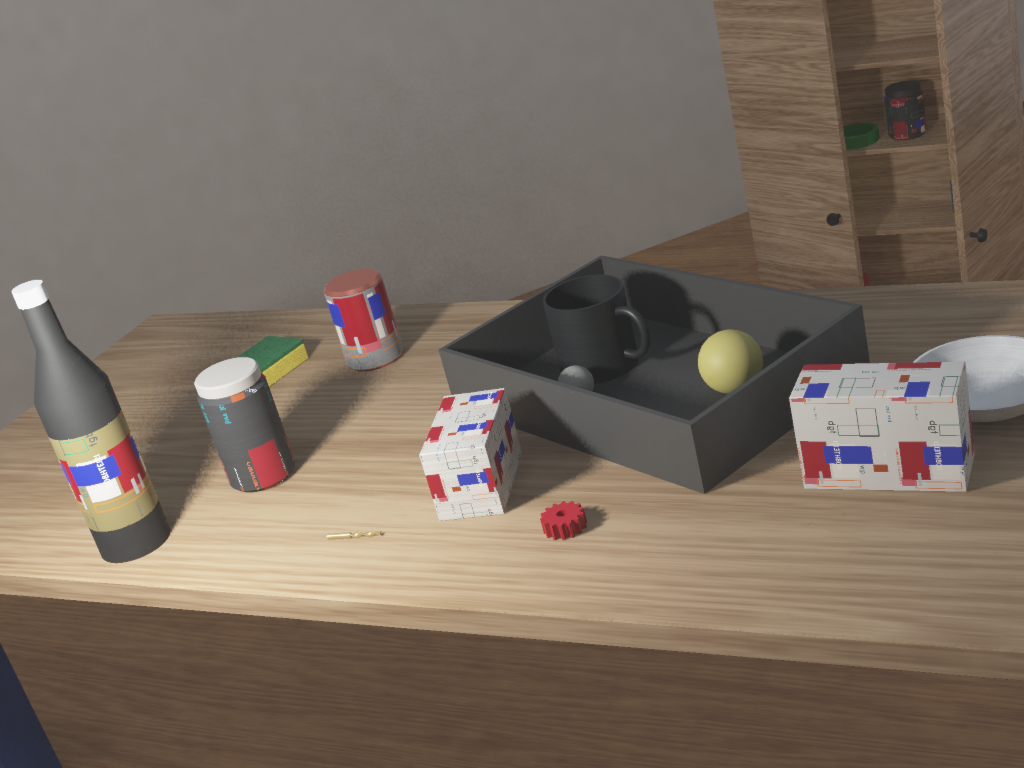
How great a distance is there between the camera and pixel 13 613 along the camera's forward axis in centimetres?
316.6

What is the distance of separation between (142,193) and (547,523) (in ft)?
8.70

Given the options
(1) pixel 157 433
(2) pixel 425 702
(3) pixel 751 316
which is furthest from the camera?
(2) pixel 425 702

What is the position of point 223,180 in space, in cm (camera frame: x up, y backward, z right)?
(54.6, -370.8, -77.4)

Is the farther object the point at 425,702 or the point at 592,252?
the point at 592,252

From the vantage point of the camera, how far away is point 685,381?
1489mm

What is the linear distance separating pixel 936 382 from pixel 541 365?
1.771 feet

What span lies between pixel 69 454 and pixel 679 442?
1.982 ft

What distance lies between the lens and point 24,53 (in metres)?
3.43

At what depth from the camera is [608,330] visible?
1509mm

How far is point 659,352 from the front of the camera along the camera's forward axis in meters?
1.56

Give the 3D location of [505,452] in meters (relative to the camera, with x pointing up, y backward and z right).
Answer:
(-0.068, -1.376, -0.006)

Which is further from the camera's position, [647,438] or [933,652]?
[647,438]

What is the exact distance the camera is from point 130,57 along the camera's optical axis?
3.52 meters

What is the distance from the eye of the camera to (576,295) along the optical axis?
1.58 meters

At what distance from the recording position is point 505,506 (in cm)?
135.0

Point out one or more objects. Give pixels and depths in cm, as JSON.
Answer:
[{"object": "bowl", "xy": [988, 373], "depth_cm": 134.7}]

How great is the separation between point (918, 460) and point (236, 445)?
701mm
